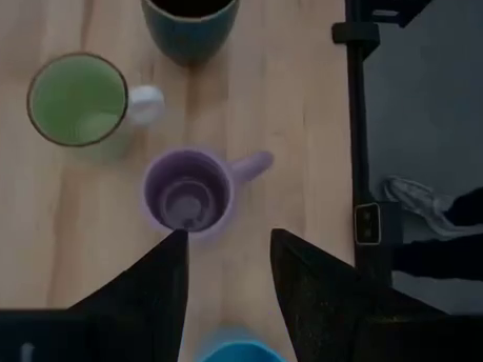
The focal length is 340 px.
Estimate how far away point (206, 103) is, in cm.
41.3
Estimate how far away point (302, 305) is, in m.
0.080
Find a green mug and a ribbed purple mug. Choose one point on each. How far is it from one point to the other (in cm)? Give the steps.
Green mug: at (87, 112), depth ≈ 38.2 cm
Ribbed purple mug: at (193, 182), depth ≈ 33.1 cm
Difference across the image ≈ 14.4 cm
Depth difference = 38.2 - 33.1 = 5.1 cm
Straight-line distance = √(difference across the image² + depth difference²) = √(14.4² + 5.1²) = 15.3 cm
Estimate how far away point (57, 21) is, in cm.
42.4
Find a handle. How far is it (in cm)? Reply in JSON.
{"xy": [248, 167], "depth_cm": 30.5}
